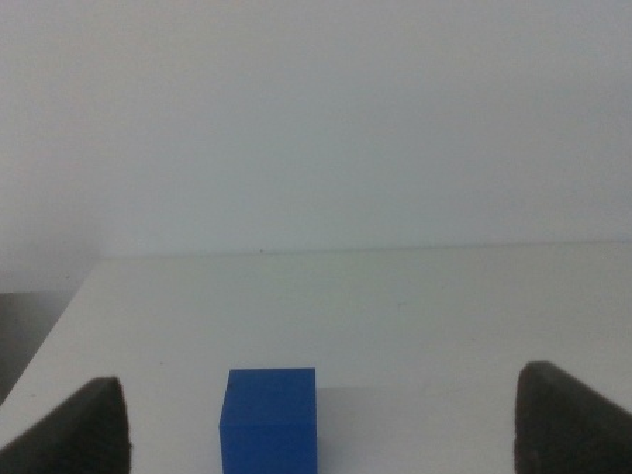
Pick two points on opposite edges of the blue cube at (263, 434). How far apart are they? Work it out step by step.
Real size: about 4.8 cm
Endpoints: (220, 435), (316, 433)
Size in the image = sqrt((316 - 220)^2 + (435 - 433)^2) = 96 px
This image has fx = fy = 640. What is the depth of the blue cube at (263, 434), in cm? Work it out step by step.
Distance from the camera = focal length * real size / size in the image = 640 * 4.8 / 96 = 32.0 cm
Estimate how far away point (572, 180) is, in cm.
62.7
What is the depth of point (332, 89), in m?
0.584
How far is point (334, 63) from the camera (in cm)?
57.5
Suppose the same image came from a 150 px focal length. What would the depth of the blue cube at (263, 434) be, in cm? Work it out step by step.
Distance from the camera = focal length * real size / size in the image = 150 * 4.8 / 96 = 7.5 cm
